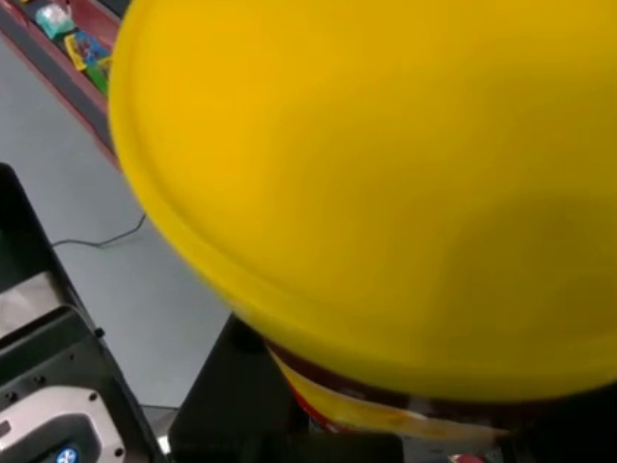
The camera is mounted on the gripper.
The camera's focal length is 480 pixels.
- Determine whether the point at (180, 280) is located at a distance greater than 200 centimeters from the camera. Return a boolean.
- False
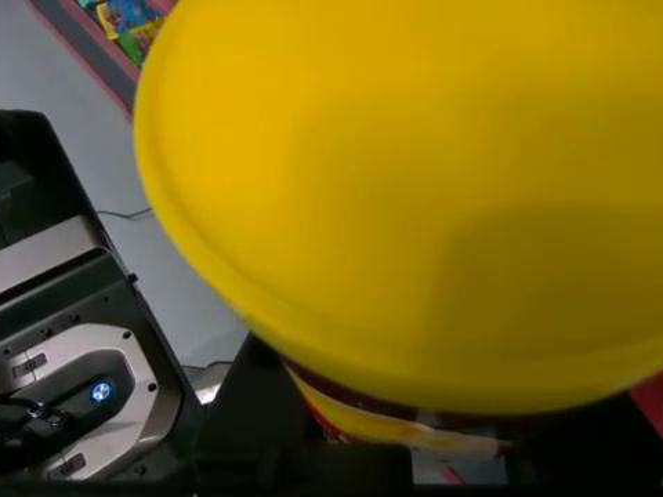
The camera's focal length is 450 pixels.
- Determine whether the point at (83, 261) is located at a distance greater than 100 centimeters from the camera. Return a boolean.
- False
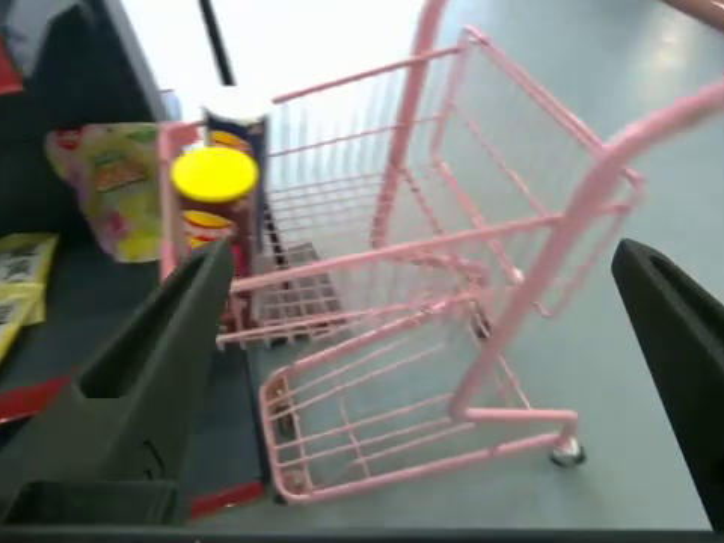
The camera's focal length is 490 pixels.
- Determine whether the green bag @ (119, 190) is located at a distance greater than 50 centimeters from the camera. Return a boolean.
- True
